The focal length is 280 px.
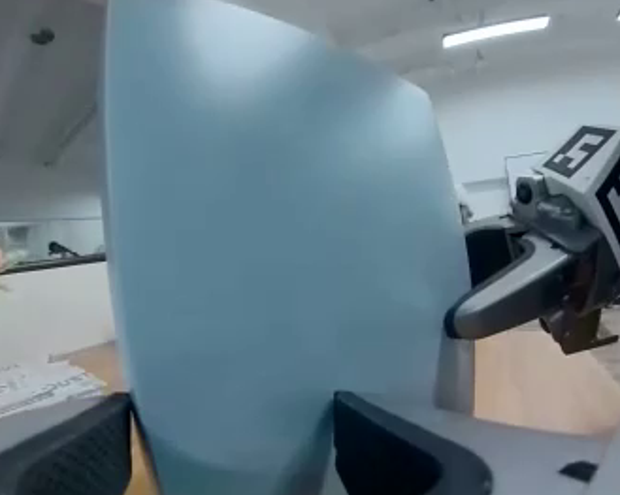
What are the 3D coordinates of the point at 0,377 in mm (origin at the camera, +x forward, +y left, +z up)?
(267, 499, -227)

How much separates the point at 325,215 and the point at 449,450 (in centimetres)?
7.8

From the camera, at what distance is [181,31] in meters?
0.08

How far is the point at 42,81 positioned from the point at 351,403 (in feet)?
14.41

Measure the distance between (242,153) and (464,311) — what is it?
0.15m

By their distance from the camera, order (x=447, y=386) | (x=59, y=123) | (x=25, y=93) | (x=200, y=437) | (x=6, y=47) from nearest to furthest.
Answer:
(x=200, y=437) → (x=447, y=386) → (x=6, y=47) → (x=25, y=93) → (x=59, y=123)

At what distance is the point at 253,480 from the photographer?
7.2cm

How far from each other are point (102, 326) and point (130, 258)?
0.76 metres

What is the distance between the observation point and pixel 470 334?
6.32 inches

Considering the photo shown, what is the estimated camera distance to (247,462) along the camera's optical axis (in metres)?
0.07

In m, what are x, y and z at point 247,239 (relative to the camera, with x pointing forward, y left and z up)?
(0.083, 0.018, 0.002)

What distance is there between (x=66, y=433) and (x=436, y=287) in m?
0.18

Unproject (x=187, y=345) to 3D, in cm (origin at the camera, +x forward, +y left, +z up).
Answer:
(6.8, 3.2, -2.7)

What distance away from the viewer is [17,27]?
1.38 meters

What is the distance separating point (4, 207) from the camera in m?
3.14

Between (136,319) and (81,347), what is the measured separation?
742 mm

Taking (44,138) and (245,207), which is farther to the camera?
(44,138)

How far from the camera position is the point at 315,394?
0.09m

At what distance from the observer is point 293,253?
9.3 cm

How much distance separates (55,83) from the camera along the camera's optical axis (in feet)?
7.65

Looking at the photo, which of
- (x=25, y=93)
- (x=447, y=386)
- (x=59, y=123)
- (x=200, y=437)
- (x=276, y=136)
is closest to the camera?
(x=200, y=437)

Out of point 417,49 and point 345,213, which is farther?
point 417,49

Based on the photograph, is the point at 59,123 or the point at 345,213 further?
the point at 59,123
